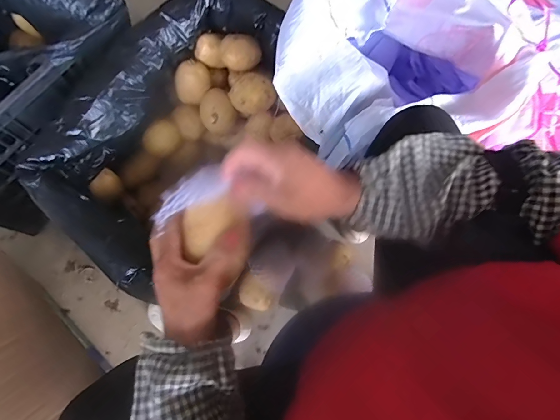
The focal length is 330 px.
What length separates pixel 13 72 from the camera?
2.259 ft

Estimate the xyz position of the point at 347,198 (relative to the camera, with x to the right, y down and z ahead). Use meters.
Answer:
(0.059, -0.010, 0.289)

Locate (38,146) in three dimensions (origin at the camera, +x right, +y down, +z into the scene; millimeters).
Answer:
(-375, -99, 515)

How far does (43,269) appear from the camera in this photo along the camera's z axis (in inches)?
29.14

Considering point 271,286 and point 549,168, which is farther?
point 271,286

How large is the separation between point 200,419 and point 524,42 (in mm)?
613

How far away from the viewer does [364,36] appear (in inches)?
24.03

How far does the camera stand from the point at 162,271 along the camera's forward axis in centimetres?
30.7

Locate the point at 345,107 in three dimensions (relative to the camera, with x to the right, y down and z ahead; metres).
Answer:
(0.105, -0.166, 0.534)

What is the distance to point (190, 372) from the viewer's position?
0.267m

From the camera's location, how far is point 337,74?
52.2cm

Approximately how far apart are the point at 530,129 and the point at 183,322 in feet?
1.813

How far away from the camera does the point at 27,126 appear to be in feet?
1.967

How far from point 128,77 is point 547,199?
0.585 m

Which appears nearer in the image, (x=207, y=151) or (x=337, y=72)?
(x=337, y=72)

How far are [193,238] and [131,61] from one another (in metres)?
0.398

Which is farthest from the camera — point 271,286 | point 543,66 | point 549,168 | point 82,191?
point 271,286

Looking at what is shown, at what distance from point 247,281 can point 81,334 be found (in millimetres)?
392

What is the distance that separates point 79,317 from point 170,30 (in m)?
0.626

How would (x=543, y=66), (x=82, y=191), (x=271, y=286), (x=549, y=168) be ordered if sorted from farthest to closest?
(x=271, y=286)
(x=82, y=191)
(x=543, y=66)
(x=549, y=168)

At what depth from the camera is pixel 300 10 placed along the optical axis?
0.530m

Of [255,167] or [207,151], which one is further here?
[207,151]

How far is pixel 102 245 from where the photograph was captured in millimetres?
482
